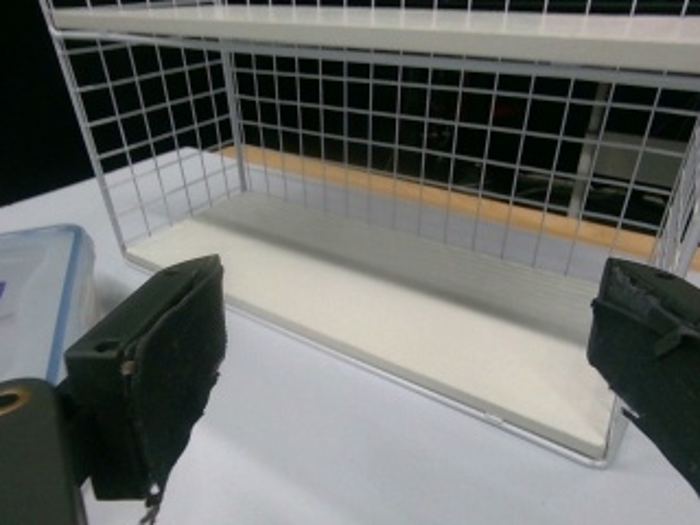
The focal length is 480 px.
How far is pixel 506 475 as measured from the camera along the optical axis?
238 mm

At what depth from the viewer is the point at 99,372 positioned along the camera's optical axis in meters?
0.062

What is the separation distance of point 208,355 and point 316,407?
0.206 metres

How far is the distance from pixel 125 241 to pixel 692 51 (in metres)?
0.452

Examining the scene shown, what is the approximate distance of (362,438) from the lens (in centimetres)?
26.0

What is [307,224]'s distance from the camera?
0.459 meters

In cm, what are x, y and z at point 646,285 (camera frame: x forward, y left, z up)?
(8.0, -5.1, -0.4)

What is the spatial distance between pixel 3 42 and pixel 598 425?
2.294 feet

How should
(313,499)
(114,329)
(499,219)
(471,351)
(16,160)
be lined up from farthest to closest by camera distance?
1. (16,160)
2. (499,219)
3. (471,351)
4. (313,499)
5. (114,329)

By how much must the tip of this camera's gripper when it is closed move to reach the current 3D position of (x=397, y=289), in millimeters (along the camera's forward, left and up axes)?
(250, -25, -14)

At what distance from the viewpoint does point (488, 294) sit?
35.4 cm

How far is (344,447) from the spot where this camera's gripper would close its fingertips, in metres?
0.172

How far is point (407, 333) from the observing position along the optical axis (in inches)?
12.52

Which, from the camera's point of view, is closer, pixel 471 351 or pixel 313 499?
pixel 313 499

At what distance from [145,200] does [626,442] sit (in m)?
0.513

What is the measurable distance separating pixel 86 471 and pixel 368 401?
0.754ft

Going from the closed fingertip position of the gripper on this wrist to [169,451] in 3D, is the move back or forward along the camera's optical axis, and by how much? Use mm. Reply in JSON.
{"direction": "back", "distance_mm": 40}

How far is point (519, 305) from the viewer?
340mm

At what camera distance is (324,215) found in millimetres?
474

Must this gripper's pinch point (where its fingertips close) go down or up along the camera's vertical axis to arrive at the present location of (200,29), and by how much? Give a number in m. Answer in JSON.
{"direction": "up", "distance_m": 0.132}

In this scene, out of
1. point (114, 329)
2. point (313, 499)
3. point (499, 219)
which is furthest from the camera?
point (499, 219)

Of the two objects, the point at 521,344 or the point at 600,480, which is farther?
the point at 521,344

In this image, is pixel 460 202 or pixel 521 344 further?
pixel 460 202

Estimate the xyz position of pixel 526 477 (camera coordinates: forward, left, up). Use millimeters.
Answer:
(237, -89, -109)

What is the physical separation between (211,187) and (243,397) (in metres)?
0.349

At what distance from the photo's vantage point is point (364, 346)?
0.308 metres

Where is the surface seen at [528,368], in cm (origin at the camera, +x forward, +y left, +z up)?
(28.5, -10.8, -6.4)
